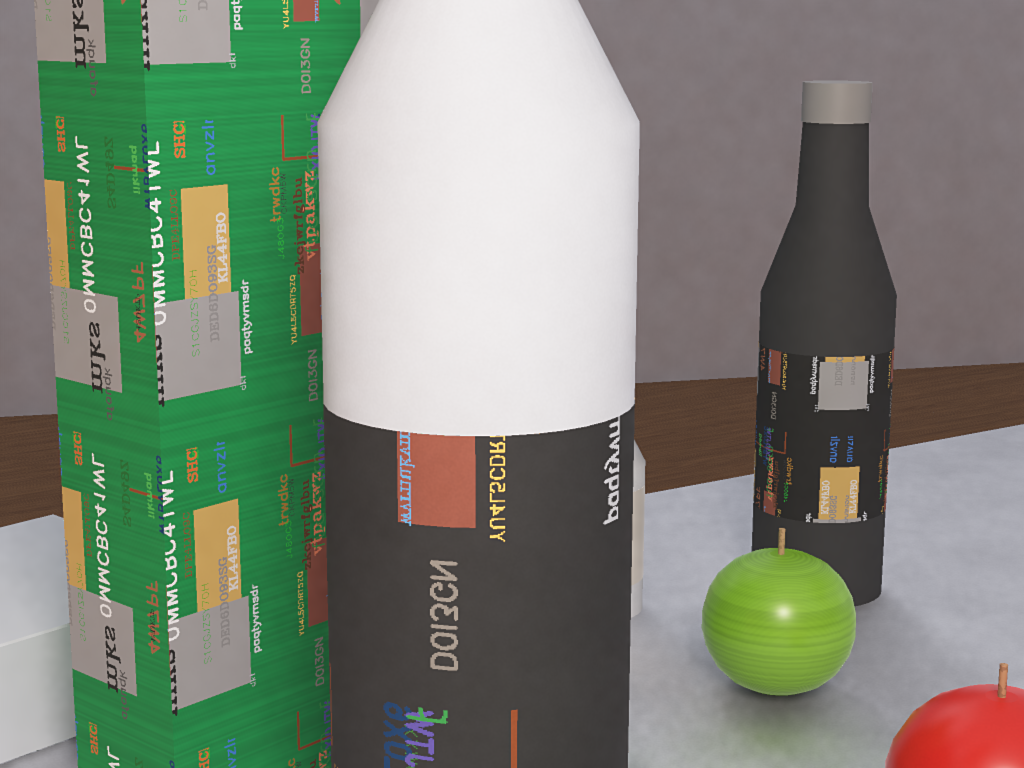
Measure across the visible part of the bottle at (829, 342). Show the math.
Actual span ≈ 5.8 cm
Edge pixels: (759, 339), (893, 345)
Span in the image = √((893 - 759)² + (345 - 339)²) = 134 px
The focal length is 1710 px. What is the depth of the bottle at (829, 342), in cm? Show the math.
Distance from the camera = focal length · actual span / span in the image = 1710 · 5.8 / 134 = 74.0 cm
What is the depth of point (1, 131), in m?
3.75
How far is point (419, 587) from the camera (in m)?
0.45
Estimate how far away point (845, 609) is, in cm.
65.1
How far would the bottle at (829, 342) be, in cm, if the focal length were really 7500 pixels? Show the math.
Distance from the camera = focal length · actual span / span in the image = 7500 · 5.8 / 134 = 324.6 cm
